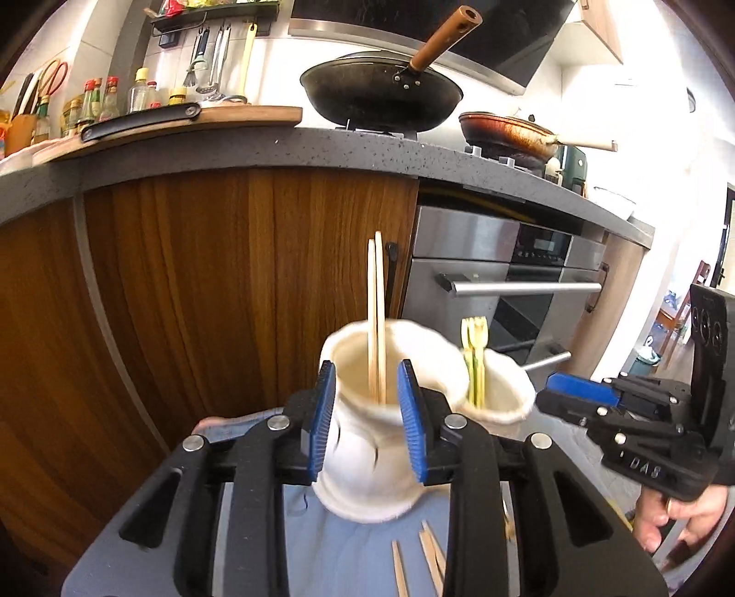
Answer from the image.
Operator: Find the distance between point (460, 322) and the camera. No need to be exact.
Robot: 485 mm
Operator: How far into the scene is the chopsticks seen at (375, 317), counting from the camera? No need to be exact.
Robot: 173 mm
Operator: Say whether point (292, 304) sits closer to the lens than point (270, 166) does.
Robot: no
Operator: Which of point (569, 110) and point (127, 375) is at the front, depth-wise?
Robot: point (127, 375)
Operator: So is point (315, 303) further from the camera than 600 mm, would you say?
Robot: no
